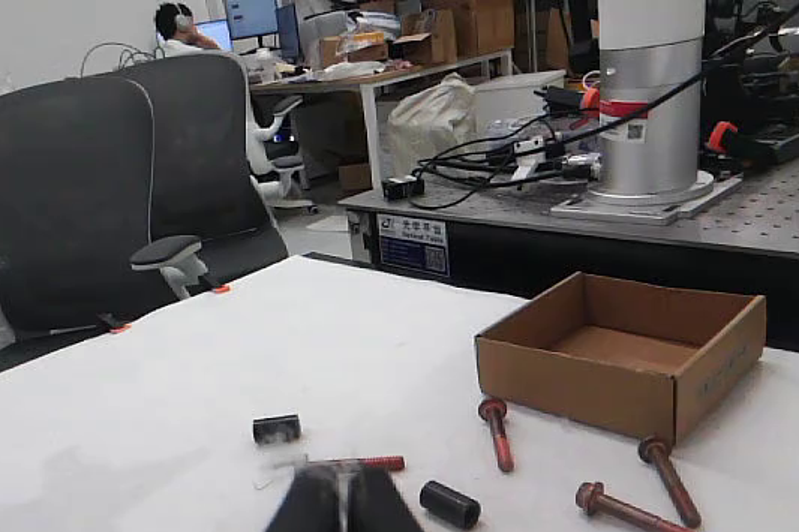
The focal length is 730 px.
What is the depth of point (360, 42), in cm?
336.6
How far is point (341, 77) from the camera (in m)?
3.330
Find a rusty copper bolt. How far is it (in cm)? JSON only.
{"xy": [594, 501], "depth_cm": 41.1}
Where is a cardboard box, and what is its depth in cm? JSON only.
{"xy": [654, 382], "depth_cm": 45.2}
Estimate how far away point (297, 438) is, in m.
0.548
